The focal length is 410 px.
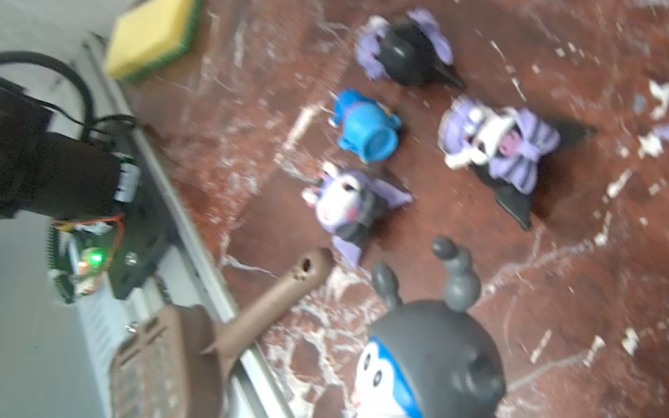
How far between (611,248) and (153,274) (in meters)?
0.337

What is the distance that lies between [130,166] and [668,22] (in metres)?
0.415

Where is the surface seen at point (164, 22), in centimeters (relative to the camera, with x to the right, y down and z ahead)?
(-16.2, -17.6, 45.1)

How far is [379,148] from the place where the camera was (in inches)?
9.68

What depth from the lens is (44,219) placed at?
52.4 centimetres

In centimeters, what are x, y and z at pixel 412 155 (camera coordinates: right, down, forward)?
(4.8, -3.0, 24.2)

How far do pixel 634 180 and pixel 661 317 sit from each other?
5.6 centimetres

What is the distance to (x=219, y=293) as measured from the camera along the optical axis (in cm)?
31.4

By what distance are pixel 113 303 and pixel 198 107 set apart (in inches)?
6.70

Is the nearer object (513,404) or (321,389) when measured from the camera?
(513,404)

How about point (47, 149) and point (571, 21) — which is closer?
point (571, 21)

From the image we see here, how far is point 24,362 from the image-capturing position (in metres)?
0.448

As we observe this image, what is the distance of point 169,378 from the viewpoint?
0.912 ft

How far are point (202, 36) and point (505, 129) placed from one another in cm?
36.3

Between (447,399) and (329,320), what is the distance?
0.594 ft

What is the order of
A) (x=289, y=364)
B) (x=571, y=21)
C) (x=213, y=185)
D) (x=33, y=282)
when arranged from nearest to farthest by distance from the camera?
(x=571, y=21)
(x=289, y=364)
(x=213, y=185)
(x=33, y=282)

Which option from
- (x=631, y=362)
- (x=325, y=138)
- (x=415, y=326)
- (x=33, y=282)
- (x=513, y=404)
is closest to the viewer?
(x=415, y=326)

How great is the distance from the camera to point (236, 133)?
359mm

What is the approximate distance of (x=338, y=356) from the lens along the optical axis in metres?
0.236

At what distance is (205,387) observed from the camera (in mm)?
272

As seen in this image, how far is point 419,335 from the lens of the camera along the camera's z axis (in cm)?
7.5

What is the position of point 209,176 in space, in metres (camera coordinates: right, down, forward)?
(-0.097, -0.026, 0.365)

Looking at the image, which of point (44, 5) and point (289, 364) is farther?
point (44, 5)
